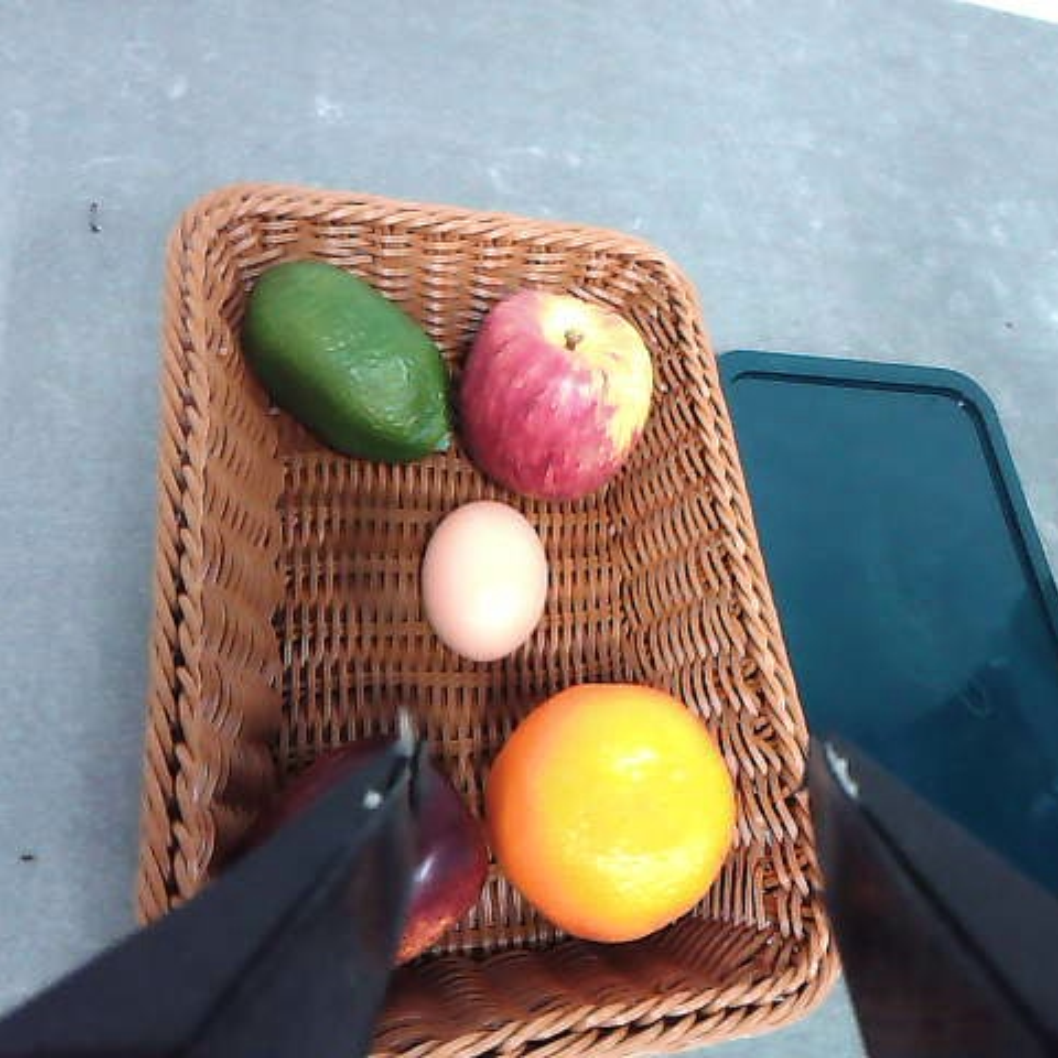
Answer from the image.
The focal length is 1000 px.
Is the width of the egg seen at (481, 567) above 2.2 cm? yes
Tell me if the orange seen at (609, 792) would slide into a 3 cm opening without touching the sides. no
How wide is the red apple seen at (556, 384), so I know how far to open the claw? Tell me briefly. Around 6.7 cm across.
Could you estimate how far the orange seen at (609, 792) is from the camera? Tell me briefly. Around 29.3 cm.
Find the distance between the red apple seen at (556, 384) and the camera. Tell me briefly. It's roughly 34.6 cm from the lens.
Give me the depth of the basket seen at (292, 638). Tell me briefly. Estimated at 34.4 cm.
